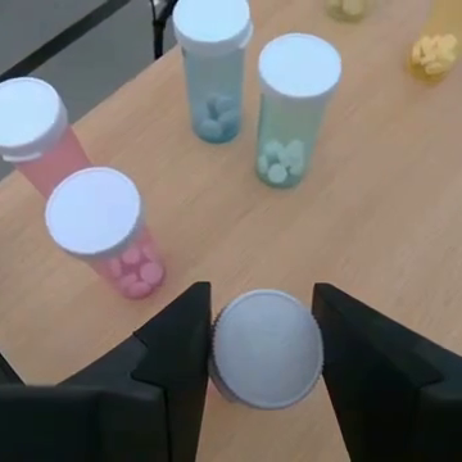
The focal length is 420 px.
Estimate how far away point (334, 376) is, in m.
0.09
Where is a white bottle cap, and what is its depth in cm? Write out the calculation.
Position in the image: (267, 345)
Endpoints: (266, 290), (266, 408)
Size in the image = 408 - 290 = 118 px
Real size ≈ 2.4 cm
Depth = focal length * real size / size in the image = 420 * 2.4 / 118 = 8.5 cm
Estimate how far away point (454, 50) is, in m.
0.19
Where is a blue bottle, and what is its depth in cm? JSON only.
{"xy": [211, 21], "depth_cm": 13.7}
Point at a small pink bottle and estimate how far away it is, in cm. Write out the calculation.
Position in the image: (94, 213)
Endpoints: (88, 262), (139, 195)
Size in the image = sqrt((139 - 88)^2 + (262 - 195)^2) = 84 px
Real size ≈ 2.2 cm
Depth = focal length * real size / size in the image = 420 * 2.2 / 84 = 11.0 cm
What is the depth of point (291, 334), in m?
0.09
